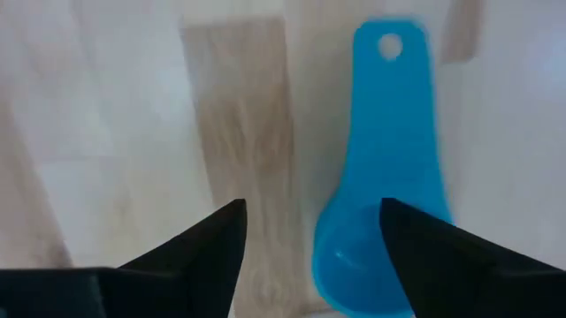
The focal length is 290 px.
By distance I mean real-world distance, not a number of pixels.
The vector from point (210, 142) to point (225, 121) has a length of 1.3 cm.
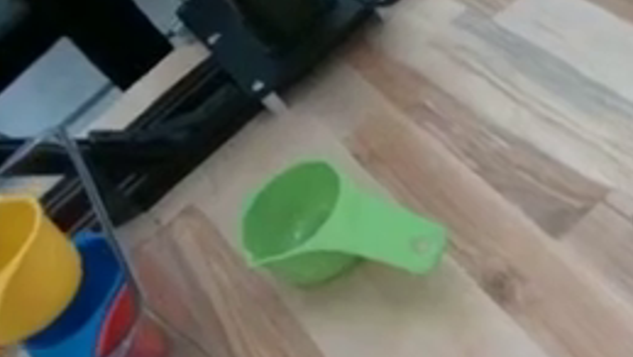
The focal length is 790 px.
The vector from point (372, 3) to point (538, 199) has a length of 24.0 cm.
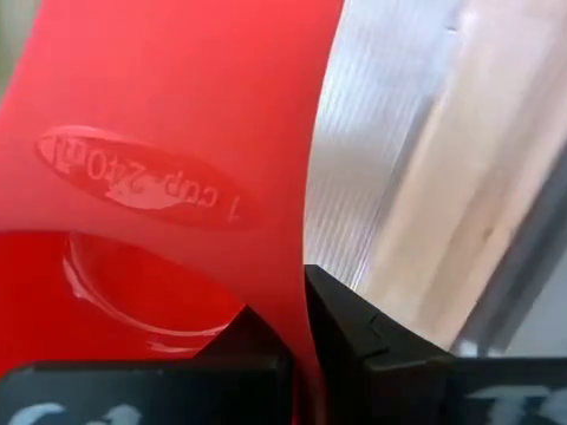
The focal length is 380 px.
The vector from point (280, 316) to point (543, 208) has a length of 14.6 cm.
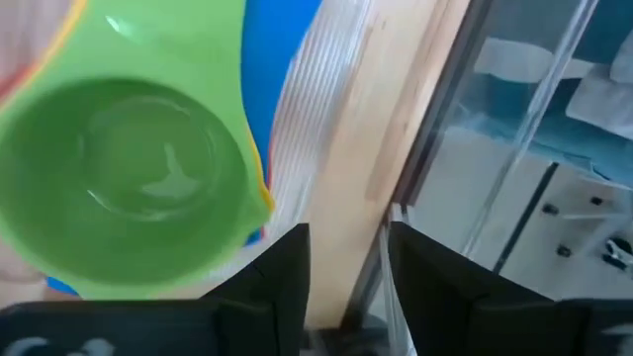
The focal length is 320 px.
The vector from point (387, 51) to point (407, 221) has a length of 11.7 cm.
